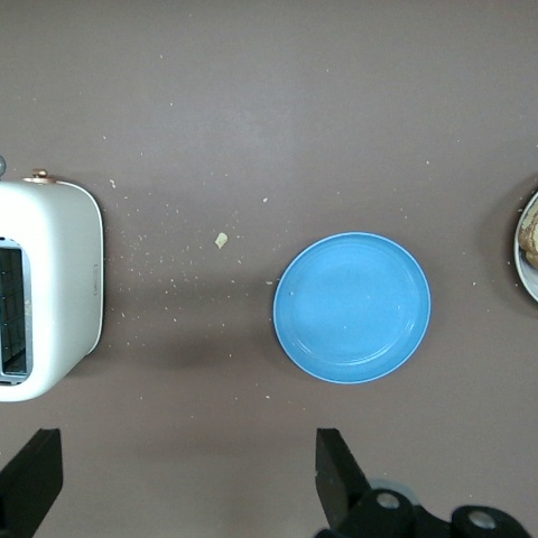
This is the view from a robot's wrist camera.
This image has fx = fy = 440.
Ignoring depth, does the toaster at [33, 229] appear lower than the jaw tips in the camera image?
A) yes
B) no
B
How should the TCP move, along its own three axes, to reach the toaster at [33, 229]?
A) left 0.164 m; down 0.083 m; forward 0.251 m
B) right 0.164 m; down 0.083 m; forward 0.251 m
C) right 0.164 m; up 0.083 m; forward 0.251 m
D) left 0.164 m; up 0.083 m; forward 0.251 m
D
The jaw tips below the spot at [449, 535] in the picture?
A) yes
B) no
B
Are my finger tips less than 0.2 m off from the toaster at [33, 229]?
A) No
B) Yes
A
